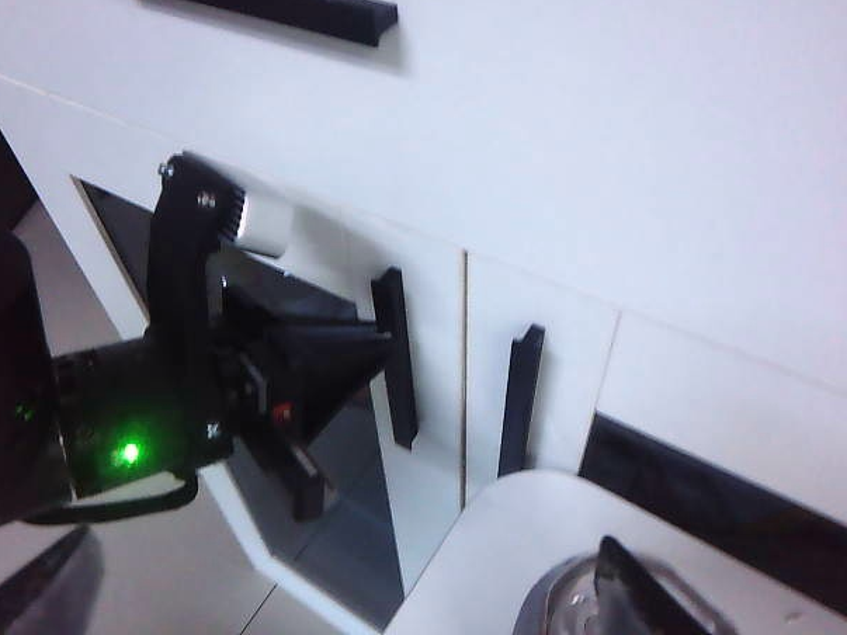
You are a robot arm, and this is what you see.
What's the depth to the black drawer handle at 243,3? Answer in centimetres. Number only.
23.5
How far is the black drawer handle at 243,3 from the tool's pointing line, up or down, in the wrist camera image? Answer in centimetres.
up: 5.0
Say whether the black drawer handle at 243,3 is left of the gripper. (Y/N)
Y.
